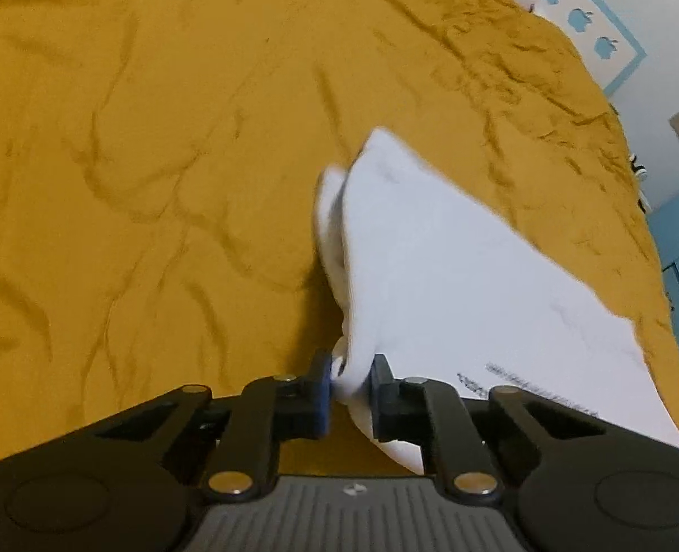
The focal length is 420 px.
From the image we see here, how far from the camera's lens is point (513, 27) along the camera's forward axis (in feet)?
3.524

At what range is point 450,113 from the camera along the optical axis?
1.894 feet

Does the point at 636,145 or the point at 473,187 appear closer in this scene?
the point at 473,187

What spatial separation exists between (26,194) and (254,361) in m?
0.167

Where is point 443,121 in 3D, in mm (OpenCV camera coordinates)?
(146, -217, 544)

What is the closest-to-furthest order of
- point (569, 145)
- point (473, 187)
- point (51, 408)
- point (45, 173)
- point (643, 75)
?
point (51, 408) → point (45, 173) → point (473, 187) → point (569, 145) → point (643, 75)

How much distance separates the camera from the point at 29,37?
0.781 ft

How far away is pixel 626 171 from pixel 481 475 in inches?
57.79

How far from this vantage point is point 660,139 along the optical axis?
5.107 ft

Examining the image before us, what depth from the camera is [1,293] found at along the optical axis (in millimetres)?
155

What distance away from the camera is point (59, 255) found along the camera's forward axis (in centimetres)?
18.5

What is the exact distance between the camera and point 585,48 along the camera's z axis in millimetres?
1393

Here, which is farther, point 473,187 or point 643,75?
point 643,75

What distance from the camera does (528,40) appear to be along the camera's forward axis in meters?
1.083

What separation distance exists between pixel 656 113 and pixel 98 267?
7.400ft

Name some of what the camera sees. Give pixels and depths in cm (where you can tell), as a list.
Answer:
- mustard-yellow bed cover (101, 140): 23.8 cm
- white folded garment (464, 280)

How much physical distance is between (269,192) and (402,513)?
0.270 meters

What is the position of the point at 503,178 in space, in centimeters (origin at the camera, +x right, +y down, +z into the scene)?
(23.3, -13.7, 54.7)
